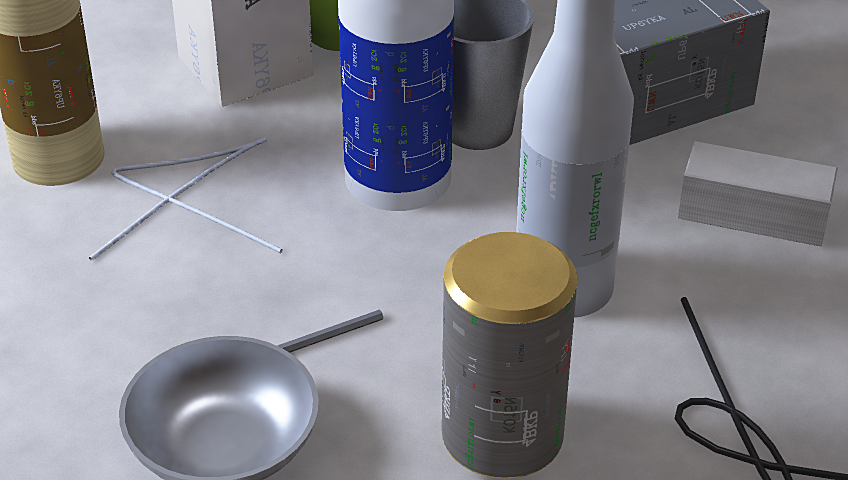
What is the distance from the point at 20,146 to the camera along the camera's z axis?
1014 millimetres

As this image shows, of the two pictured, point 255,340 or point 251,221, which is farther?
point 251,221

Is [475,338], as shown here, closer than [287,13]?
Yes

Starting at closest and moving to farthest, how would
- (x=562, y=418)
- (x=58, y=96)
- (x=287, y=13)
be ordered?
(x=562, y=418)
(x=58, y=96)
(x=287, y=13)

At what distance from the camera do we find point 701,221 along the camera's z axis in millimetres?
1000

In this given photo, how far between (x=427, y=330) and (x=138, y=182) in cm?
23.1

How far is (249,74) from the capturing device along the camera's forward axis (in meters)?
1.090

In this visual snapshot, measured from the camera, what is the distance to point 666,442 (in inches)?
34.03

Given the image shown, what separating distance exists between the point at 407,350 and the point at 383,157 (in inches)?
5.25

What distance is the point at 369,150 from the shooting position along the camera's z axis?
0.985m

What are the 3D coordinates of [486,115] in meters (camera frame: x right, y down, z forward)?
(0.041, -0.081, 1.036)

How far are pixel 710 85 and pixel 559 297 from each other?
342mm

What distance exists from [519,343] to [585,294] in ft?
0.529

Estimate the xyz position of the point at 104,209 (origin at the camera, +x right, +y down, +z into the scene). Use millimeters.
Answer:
(-203, -19, 1012)

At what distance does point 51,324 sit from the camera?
933 millimetres

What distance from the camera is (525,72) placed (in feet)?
3.694

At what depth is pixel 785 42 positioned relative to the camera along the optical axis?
1.155m

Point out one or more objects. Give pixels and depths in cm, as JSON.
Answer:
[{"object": "can", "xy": [506, 353], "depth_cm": 77.9}, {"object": "cup", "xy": [488, 69], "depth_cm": 100.7}]
